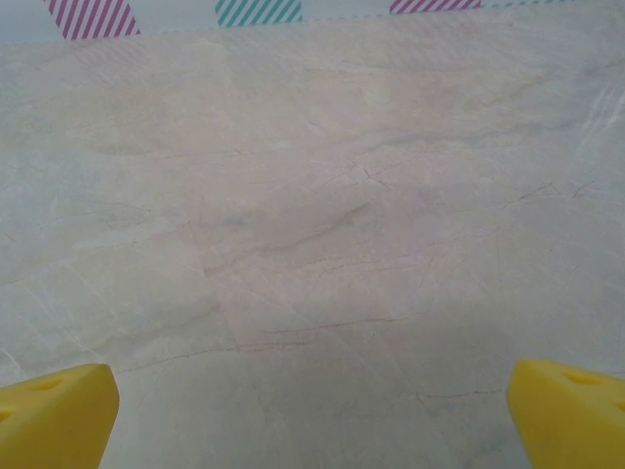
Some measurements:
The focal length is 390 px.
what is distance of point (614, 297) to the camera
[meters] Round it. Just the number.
0.17
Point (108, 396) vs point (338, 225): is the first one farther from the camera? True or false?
False
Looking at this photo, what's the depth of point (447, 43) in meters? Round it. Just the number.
0.33
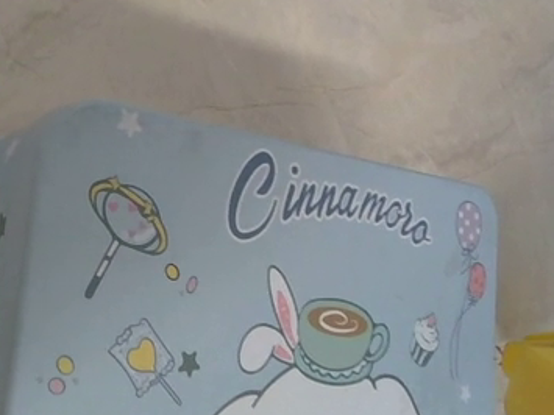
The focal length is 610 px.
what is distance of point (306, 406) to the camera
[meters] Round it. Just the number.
0.17
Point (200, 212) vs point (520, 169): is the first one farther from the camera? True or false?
False
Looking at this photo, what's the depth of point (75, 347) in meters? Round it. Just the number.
0.12
